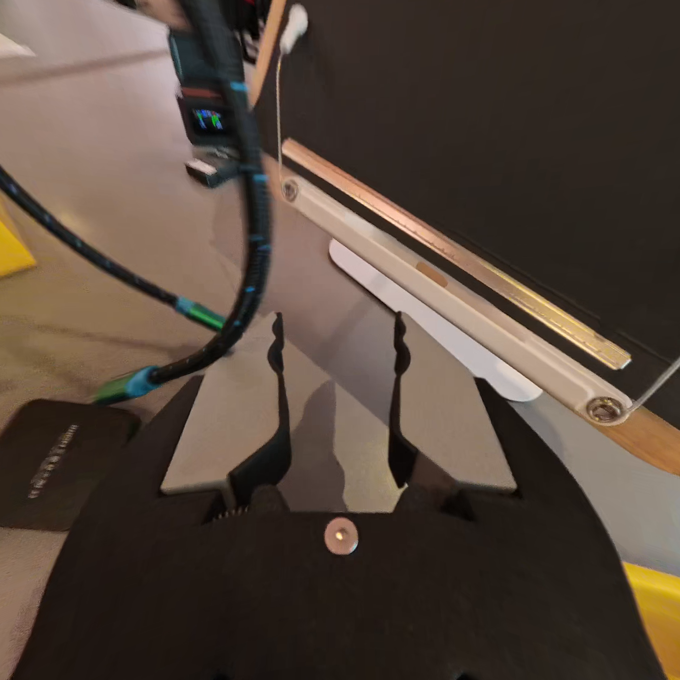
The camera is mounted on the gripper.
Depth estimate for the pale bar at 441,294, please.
The depth is 140 mm.
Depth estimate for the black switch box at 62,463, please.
The depth is 151 mm.
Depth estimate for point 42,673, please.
The depth is 39 mm.
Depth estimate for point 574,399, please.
The depth is 122 mm.
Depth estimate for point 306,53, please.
The depth is 163 mm.
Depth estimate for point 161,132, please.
The depth is 355 mm.
